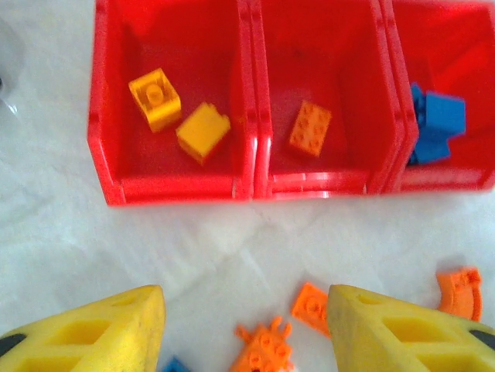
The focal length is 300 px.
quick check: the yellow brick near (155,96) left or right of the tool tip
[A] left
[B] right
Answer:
A
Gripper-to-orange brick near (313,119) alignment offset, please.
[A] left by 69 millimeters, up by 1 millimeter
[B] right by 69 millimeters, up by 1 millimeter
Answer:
B
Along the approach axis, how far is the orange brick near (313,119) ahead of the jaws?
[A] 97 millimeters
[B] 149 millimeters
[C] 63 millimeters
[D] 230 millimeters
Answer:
D
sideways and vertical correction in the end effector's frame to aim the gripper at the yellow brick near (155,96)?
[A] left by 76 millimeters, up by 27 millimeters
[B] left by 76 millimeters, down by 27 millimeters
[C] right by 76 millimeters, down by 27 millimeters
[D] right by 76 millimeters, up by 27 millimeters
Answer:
A
